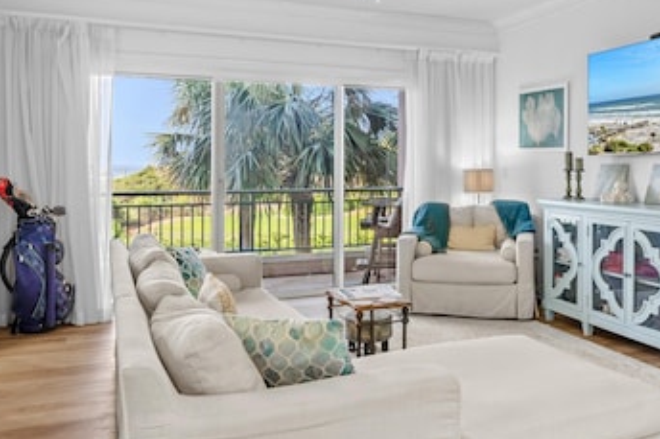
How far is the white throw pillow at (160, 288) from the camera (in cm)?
225.2
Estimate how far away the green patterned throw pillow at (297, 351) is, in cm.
181.1
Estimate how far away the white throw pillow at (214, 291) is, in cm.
284.6
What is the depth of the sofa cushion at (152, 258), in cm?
280.0
